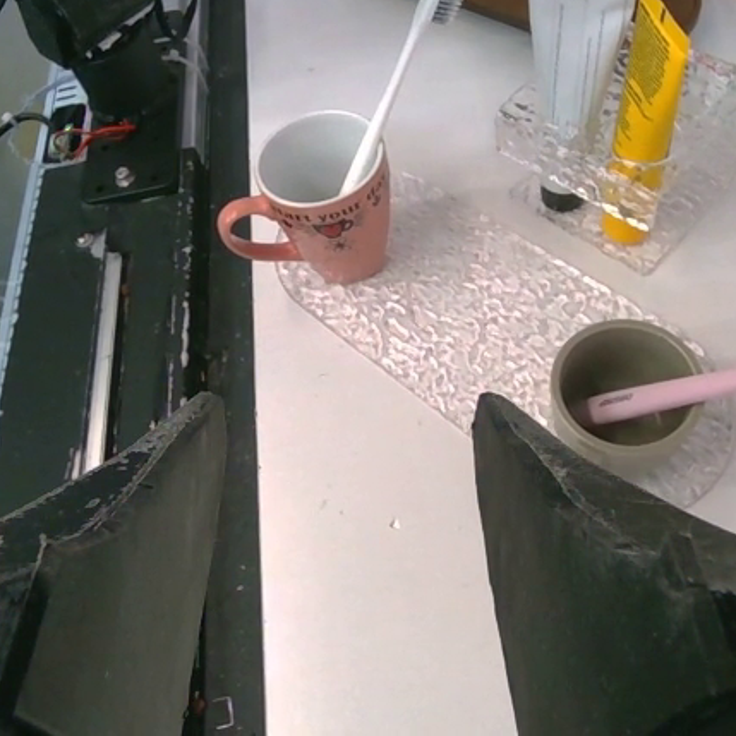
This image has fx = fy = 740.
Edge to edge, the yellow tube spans 2.7 cm.
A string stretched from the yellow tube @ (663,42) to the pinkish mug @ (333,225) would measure 17.3 cm.
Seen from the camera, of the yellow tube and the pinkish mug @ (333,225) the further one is the pinkish mug.
